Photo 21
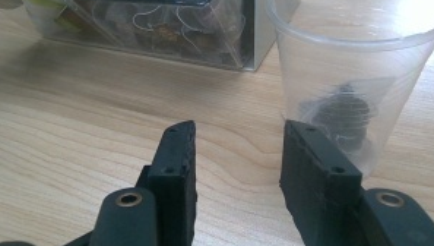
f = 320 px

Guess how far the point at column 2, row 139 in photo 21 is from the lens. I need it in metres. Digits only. 0.242
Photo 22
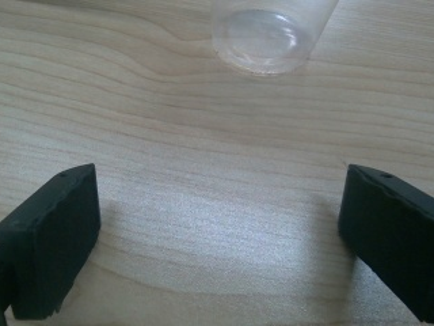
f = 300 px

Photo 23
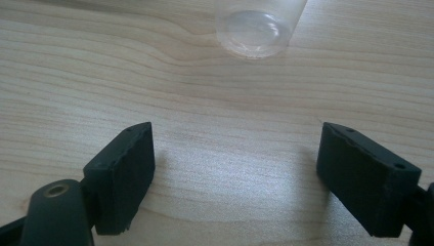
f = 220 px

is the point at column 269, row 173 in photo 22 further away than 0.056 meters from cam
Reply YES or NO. YES
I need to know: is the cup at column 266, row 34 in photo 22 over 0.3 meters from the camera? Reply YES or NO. NO
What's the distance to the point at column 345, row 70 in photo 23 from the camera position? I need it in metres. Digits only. 0.132
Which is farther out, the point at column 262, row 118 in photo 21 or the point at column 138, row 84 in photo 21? point at column 138, row 84 in photo 21
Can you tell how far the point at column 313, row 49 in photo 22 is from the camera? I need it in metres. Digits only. 0.146
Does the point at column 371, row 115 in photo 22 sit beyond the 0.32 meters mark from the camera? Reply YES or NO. NO
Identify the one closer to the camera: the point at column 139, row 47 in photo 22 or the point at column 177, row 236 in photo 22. point at column 177, row 236 in photo 22
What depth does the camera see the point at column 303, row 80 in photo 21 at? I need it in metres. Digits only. 0.128
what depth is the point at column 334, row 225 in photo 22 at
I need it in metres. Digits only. 0.105
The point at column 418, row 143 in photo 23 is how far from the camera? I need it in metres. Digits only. 0.109
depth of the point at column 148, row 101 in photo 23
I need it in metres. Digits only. 0.122
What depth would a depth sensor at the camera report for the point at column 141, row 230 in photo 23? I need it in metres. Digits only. 0.092
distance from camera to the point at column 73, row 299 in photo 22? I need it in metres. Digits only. 0.088
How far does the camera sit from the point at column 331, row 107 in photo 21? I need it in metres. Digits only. 0.130
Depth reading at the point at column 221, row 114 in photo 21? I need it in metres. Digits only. 0.225
